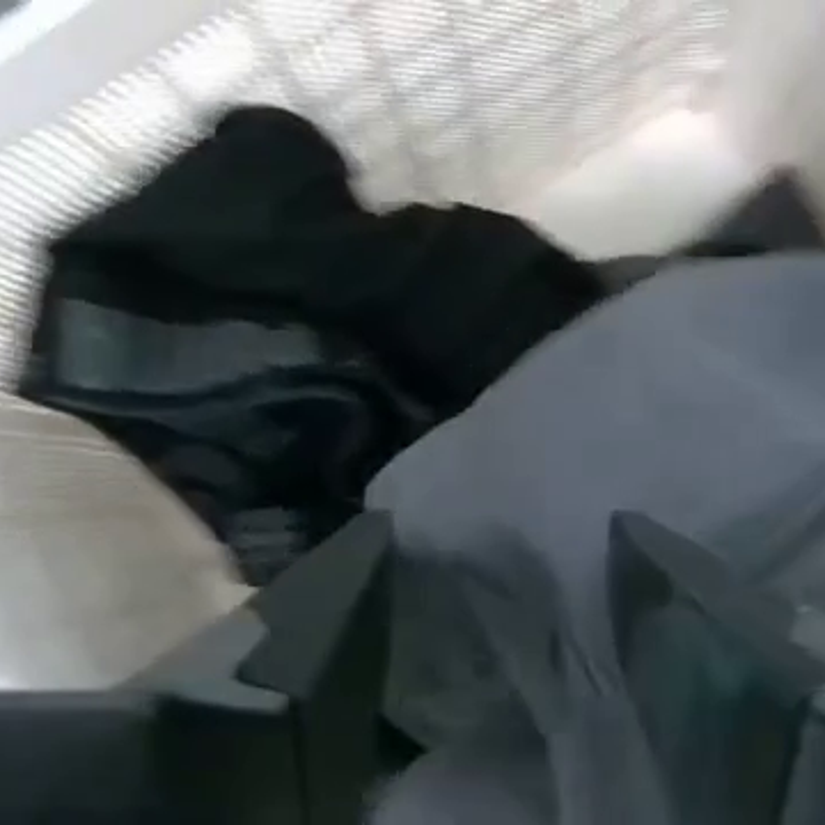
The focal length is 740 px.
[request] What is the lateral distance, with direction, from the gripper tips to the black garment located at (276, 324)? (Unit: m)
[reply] Left 0.07 m
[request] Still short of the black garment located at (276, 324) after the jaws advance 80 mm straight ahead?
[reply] Yep
